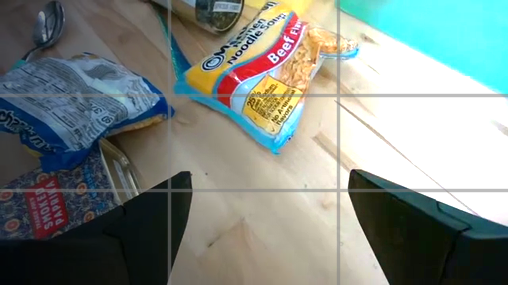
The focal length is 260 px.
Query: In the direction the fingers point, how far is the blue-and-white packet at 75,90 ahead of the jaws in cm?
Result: 10.4
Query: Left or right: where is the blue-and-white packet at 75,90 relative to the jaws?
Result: left
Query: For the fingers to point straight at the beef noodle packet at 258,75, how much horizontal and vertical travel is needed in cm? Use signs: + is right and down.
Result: (-0.6, -3.3)
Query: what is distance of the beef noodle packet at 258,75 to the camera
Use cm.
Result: 19.9
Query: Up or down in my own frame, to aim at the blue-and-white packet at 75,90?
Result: up
